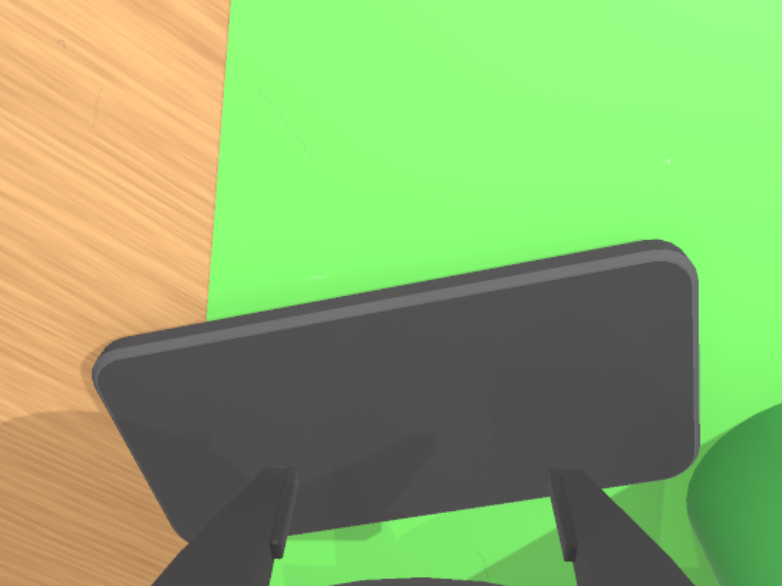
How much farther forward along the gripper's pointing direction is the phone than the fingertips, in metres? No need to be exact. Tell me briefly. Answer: 0.03 m forward.
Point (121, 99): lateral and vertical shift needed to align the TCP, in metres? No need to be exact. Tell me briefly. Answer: 0.06 m left and 0.06 m up in the gripper frame.
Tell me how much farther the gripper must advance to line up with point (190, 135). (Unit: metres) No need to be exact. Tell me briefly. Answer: Around 0.04 m forward.
